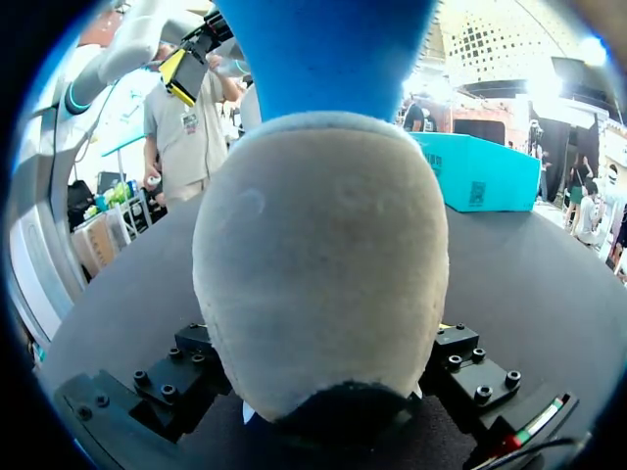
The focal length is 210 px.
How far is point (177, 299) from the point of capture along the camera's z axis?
0.509 feet

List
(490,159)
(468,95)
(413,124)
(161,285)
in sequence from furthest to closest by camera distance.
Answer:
(468,95)
(413,124)
(490,159)
(161,285)

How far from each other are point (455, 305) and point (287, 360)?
0.500 ft

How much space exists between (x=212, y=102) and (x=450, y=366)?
118.3 cm

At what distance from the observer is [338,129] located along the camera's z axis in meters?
0.044

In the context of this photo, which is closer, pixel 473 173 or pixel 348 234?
pixel 348 234

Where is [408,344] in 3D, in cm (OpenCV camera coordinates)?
(2.1, 2.8, 4.7)

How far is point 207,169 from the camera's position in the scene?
2.756 ft

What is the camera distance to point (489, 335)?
4.19 inches

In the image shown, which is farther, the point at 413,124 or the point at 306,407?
the point at 413,124

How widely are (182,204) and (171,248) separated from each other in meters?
0.309

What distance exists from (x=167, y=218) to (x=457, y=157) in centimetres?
62.6

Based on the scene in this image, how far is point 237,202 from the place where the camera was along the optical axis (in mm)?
45

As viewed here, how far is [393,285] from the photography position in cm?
4.6

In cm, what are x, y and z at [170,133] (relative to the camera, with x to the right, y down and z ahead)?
(-70.1, -48.0, 62.7)

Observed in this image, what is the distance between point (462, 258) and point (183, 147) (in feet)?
3.426

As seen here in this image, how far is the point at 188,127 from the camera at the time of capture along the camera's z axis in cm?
68.1

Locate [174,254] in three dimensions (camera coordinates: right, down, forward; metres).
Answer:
(-0.215, 0.018, 0.232)

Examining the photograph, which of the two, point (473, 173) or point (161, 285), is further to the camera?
point (473, 173)

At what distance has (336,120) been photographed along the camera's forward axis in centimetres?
4.6

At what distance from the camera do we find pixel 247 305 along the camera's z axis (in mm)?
45

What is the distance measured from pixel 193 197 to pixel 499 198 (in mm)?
799

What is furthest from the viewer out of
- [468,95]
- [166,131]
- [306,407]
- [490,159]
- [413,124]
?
[468,95]
